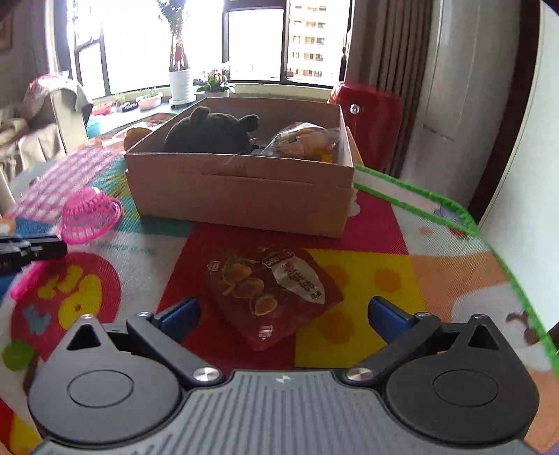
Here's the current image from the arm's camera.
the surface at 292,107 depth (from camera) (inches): 12.7
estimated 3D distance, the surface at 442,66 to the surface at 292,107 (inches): 28.3
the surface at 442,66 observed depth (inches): 24.4
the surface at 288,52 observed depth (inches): 90.9
